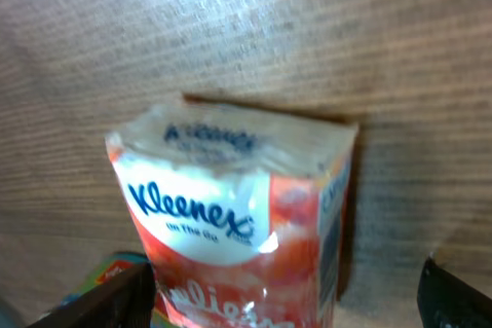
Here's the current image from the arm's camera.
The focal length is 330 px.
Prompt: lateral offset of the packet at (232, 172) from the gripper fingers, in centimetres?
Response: 1.0 cm to the left, approximately.

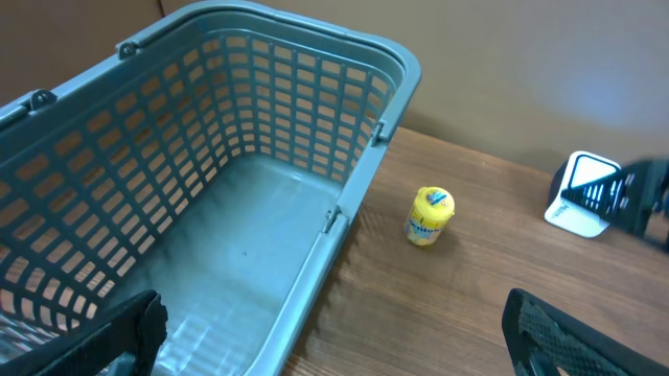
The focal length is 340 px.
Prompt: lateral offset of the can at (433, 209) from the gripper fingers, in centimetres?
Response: 13.9 cm to the right, approximately.

